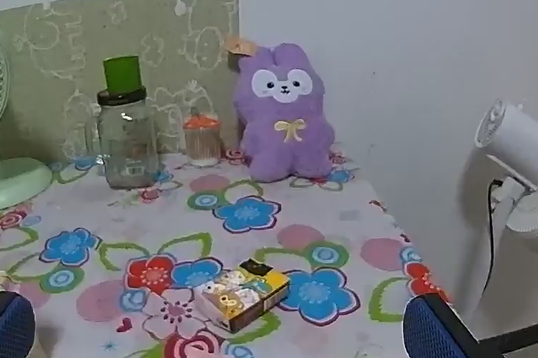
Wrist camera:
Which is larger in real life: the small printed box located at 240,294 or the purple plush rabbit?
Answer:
The purple plush rabbit.
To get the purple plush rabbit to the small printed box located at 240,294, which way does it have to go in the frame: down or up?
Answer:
Down.
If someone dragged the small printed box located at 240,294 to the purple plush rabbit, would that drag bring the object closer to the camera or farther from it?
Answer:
Farther.
